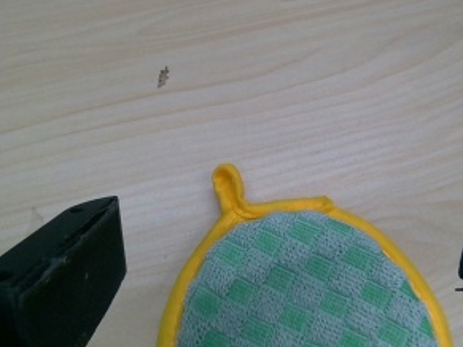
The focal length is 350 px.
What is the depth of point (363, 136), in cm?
20.0
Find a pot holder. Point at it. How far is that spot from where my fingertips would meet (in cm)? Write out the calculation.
Where the fingertips would meet: at (290, 214), depth ≈ 11.4 cm
Pot holder: at (306, 311), depth ≈ 13.7 cm
Ahead = object depth - fingertip depth = 13.7 - 11.4 = 2.3 cm
Right of the fingertips ≈ 0.8 cm
Down from the fingertips ≈ 4.0 cm
Total distance = sqrt(ahead^2 + right^2 + down^2) = sqrt(2.3^2 + 0.8^2 + 4.0^2) = 4.7 cm
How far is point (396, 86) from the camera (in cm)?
21.4
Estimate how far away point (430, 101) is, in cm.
21.0
